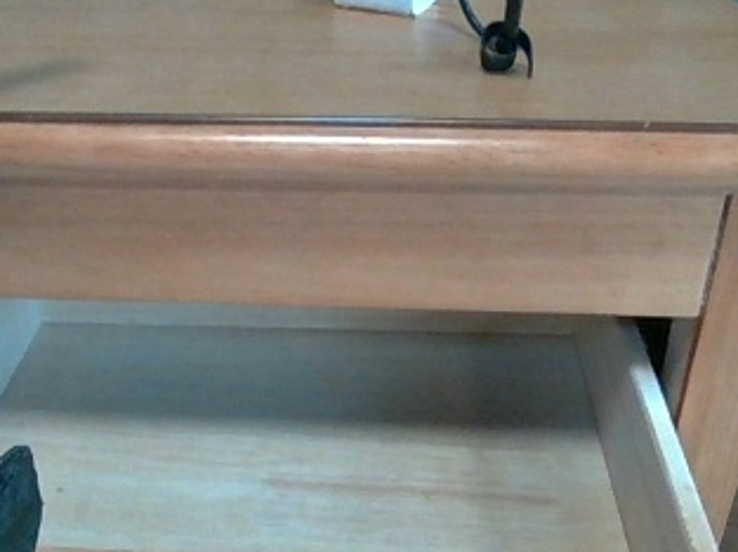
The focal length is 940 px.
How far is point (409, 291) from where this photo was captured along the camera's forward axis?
403mm

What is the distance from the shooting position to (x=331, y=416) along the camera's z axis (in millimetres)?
511

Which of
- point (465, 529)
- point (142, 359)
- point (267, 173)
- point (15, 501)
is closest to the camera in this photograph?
point (15, 501)

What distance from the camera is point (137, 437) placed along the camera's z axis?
49.6cm

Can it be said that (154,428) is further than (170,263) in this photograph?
Yes

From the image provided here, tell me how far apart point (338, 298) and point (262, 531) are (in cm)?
12.3

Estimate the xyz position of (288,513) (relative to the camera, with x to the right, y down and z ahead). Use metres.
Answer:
(-0.039, 0.114, 0.453)

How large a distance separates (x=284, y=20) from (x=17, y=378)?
25.4 cm

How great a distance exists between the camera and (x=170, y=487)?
467 millimetres

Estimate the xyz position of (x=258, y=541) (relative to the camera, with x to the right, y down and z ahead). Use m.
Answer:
(-0.052, 0.124, 0.439)

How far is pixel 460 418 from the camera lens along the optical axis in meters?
0.509

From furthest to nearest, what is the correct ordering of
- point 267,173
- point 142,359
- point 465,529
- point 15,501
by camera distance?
1. point 142,359
2. point 465,529
3. point 267,173
4. point 15,501

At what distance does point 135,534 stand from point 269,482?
70 mm

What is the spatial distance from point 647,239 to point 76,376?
327 millimetres

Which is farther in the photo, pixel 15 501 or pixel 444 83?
pixel 444 83

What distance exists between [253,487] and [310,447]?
3.8cm

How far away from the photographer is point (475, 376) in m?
0.538

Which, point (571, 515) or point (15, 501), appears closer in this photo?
point (15, 501)

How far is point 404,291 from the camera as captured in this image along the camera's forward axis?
0.403 metres

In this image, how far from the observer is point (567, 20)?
18.37 inches

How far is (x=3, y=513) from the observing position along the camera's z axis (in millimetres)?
88

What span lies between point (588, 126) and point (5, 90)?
236mm

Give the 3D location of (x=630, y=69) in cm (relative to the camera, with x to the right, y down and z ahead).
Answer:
(11.2, -8.9, 40.7)
